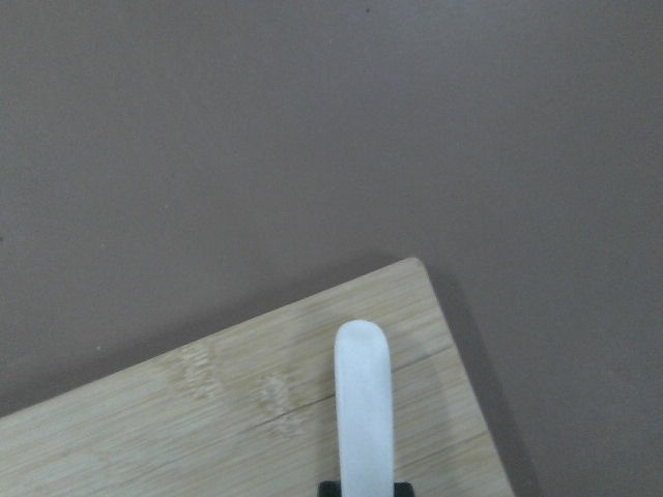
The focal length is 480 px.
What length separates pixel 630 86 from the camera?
196 millimetres

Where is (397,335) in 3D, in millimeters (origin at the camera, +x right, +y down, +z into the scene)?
(23, 29, 167)

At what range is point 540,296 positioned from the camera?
0.610ft

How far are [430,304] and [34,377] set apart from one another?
0.482 feet

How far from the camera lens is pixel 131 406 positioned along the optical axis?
161 mm

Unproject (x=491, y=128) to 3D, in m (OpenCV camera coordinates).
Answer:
(0.064, -0.049, 0.192)

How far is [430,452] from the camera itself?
6.41 inches

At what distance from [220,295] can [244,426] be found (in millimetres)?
49

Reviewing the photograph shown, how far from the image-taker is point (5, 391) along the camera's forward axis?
0.176 meters

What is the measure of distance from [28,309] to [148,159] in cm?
7.1

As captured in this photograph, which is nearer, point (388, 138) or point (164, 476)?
point (164, 476)

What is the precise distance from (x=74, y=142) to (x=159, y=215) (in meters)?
0.044

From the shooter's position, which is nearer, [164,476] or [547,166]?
[164,476]

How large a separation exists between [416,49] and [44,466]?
0.203 m

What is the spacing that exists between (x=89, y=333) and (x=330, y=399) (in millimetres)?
93

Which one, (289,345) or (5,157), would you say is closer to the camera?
(289,345)

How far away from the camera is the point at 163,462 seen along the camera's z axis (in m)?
0.159

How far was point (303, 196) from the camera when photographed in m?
0.187

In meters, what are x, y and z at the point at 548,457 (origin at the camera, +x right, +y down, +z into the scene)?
(0.081, 0.077, 0.180)

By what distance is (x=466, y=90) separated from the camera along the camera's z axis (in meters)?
0.193

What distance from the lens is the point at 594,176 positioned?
7.54 inches
